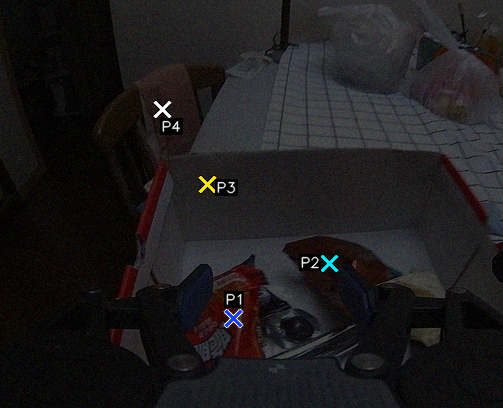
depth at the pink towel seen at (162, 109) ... 74 cm
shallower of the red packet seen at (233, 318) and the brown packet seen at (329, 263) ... the red packet
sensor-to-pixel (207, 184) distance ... 30 cm
